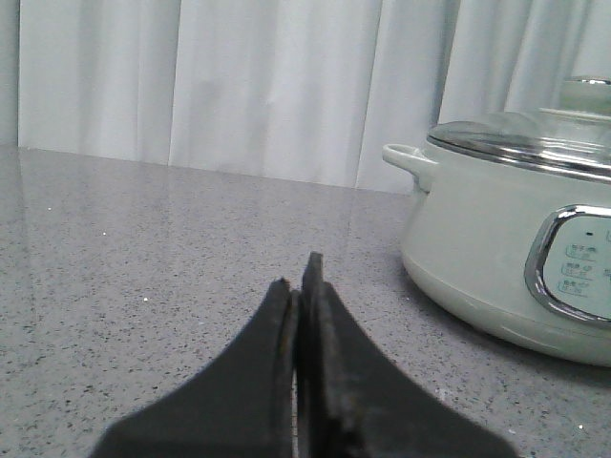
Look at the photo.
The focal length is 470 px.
How much extra depth does the spot at pixel column 409, row 107 have over the spot at pixel column 16, row 345? Use a full sentence. Answer: Taking the spot at pixel column 16, row 345 as the reference, the spot at pixel column 409, row 107 is farther away by 0.475 metres.
How much extra depth does the spot at pixel column 28, row 103 have over the spot at pixel column 490, row 154? Use a full sentence. Answer: Taking the spot at pixel column 490, row 154 as the reference, the spot at pixel column 28, row 103 is farther away by 0.441 metres.
How much extra depth does the spot at pixel column 453, row 82 have over the spot at pixel column 238, row 340? Use a full sentence. Answer: Taking the spot at pixel column 238, row 340 as the reference, the spot at pixel column 453, row 82 is farther away by 0.639 metres.
How far off is the spot at pixel column 409, row 107 from the spot at pixel column 28, row 103? Use a full sentence. Answer: As the crow flies, the spot at pixel column 28, row 103 to the spot at pixel column 409, row 107 is 0.612 metres.
Estimate depth: the spot at pixel column 52, row 323. Use a full sentence. Answer: Seen from the camera, the spot at pixel column 52, row 323 lies at a depth of 0.304 metres.
what's the real distance the spot at pixel column 490, row 154 to the spot at pixel column 453, row 82
Use a full sentence. Answer: The actual distance between the spot at pixel column 490, row 154 and the spot at pixel column 453, row 82 is close to 0.451 metres.
I'm wondering how far the spot at pixel column 16, row 345 is from the spot at pixel column 238, row 340. Use a full sentence. Answer: The distance of the spot at pixel column 238, row 340 from the spot at pixel column 16, row 345 is about 0.253 metres.
